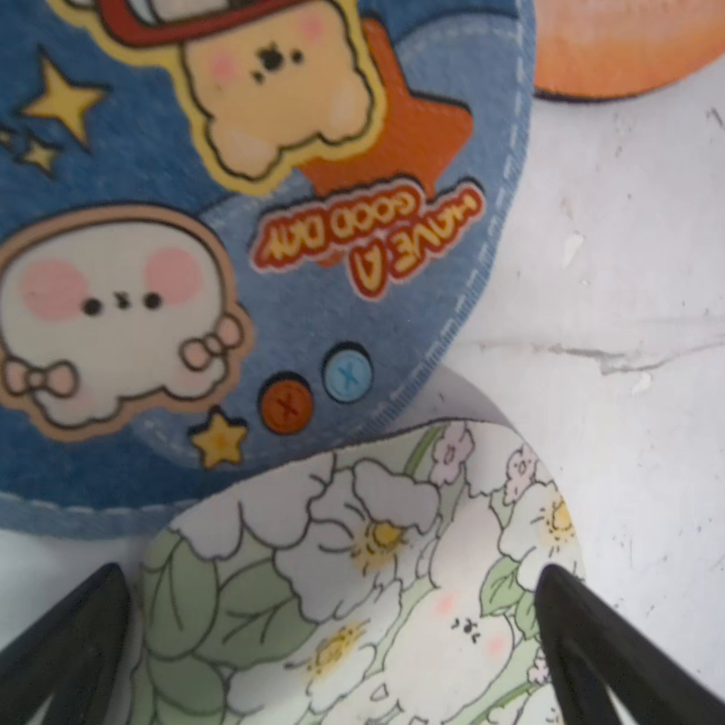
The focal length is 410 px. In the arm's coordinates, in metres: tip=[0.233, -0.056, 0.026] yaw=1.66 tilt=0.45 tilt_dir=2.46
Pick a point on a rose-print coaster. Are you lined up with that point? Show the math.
Rose-print coaster: at (340, 587)
Spot straight below the gripper: (331, 568)
Offset right in the picture: about 0.003 m
Offset up in the picture: about -0.005 m
Picture right, in the arm's axes = (cos(yaw), sin(yaw)) = (cos(1.66), sin(1.66)) = (-0.089, 0.996)
Picture up, in the arm's axes = (-sin(yaw), cos(yaw)) = (-0.996, -0.089)
Move = offset right * picture right + offset up * picture up = 0.003 * (-0.089, 0.996) + (-0.005) * (-0.996, -0.089) = (0.005, 0.003) m
Goal = tip + move = (0.233, -0.056) + (0.005, 0.003) = (0.238, -0.053) m
Distance to move = sqrt(0.005^2 + 0.003^2) = 0.006 m
Lined up (within 0.02 m)? 0.006 < 0.02, so yes
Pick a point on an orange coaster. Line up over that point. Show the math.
Orange coaster: at (614, 49)
Spot straight below the gripper: (331, 568)
Offset right in the picture: about 0.073 m
Offset up in the picture: about 0.120 m
Picture right, in the arm's axes = (cos(yaw), sin(yaw)) = (cos(1.66), sin(1.66)) = (-0.089, 0.996)
Picture up, in the arm's axes = (-sin(yaw), cos(yaw)) = (-0.996, -0.089)
Move = offset right * picture right + offset up * picture up = 0.073 * (-0.089, 0.996) + 0.120 * (-0.996, -0.089) = (-0.126, 0.062) m
Goal = tip + move = (0.233, -0.056) + (-0.126, 0.062) = (0.107, 0.006) m
Distance to move = sqrt((-0.126)^2 + 0.062^2) = 0.140 m
Lined up to begin with (within 0.02 m)? 0.140 >= 0.02, so no
